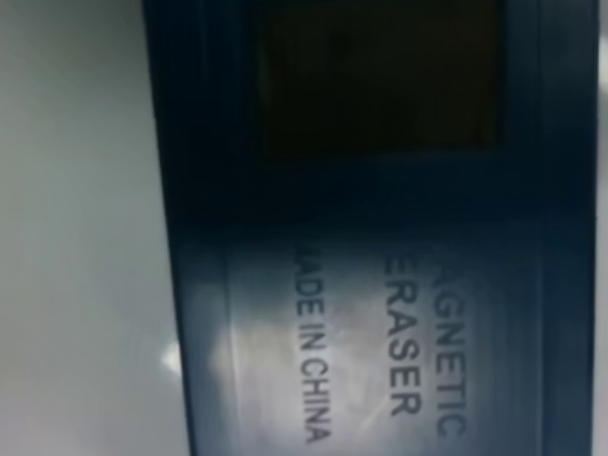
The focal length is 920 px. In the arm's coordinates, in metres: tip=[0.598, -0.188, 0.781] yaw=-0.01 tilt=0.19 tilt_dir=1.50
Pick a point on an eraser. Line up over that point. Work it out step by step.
Eraser: at (393, 186)
Spot straight below the gripper: (241, 216)
Error right in the image ≈ 0.018 m
Error up in the image ≈ 0.020 m
Image right, in the arm's axes = (cos(yaw), sin(yaw)) = (cos(-0.01), sin(-0.01)) = (1.000, -0.010)
Image up, in the arm's axes = (-sin(yaw), cos(yaw)) = (0.010, 1.000)
Move = error right × image right + error up × image up = 0.018 × (1.000, -0.010) + 0.020 × (0.010, 1.000) = (0.018, 0.020) m
Target = tip + move = (0.598, -0.188) + (0.018, 0.020) = (0.616, -0.168) m
Length of the move = √(0.018² + 0.020²) = 0.027 m
Lined up already (within 0.02 m)? 0.027 ≥ 0.02, so no
